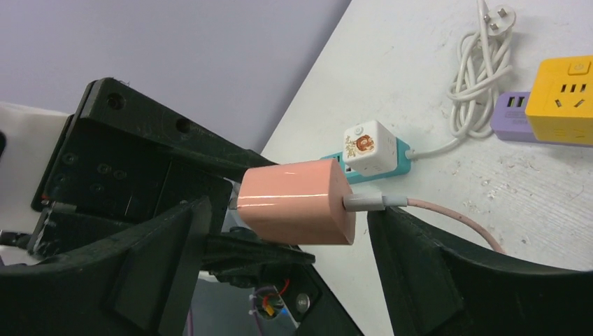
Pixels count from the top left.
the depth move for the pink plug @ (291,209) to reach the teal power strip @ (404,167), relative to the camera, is farther
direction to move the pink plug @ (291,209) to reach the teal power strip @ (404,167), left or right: right
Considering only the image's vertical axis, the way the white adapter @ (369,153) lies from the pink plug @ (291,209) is up.
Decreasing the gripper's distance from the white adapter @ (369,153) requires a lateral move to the right.
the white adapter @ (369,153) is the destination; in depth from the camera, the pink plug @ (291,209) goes farther
